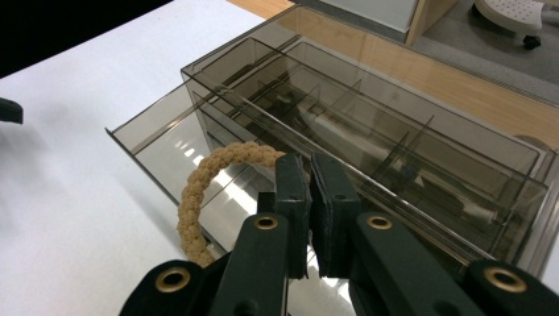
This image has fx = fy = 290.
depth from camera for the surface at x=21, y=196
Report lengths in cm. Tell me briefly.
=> In camera coordinates, the surface at x=21, y=196 has a depth of 27.4 centimeters.
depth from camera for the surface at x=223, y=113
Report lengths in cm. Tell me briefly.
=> In camera coordinates, the surface at x=223, y=113 has a depth of 20.5 centimeters.
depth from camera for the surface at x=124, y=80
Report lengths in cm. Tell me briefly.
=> In camera coordinates, the surface at x=124, y=80 has a depth of 37.0 centimeters.
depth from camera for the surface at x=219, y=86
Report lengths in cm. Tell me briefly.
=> In camera coordinates, the surface at x=219, y=86 has a depth of 19.6 centimeters.
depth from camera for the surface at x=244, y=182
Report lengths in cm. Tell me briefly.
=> In camera coordinates, the surface at x=244, y=182 has a depth of 27.2 centimeters.
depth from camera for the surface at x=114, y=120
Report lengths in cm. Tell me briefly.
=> In camera coordinates, the surface at x=114, y=120 has a depth of 32.9 centimeters.
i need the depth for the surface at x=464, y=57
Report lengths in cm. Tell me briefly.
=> The camera sees the surface at x=464, y=57 at a depth of 130.7 centimeters.
